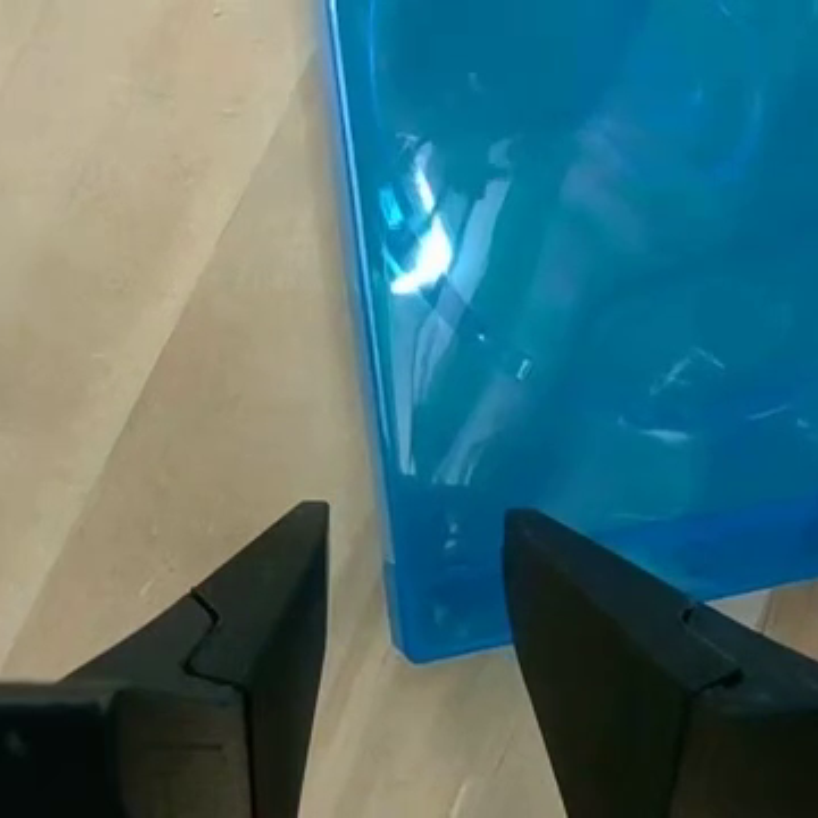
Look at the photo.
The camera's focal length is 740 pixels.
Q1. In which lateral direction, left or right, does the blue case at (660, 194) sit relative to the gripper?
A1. My answer: right.

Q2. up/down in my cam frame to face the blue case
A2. The answer is up.

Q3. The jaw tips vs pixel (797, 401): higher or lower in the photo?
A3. The jaw tips are lower in the photo.

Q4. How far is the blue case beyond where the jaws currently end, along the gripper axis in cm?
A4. About 5.4 cm along the axis.

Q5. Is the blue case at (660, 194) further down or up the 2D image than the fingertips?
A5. The blue case at (660, 194) is further up in the 2D image.

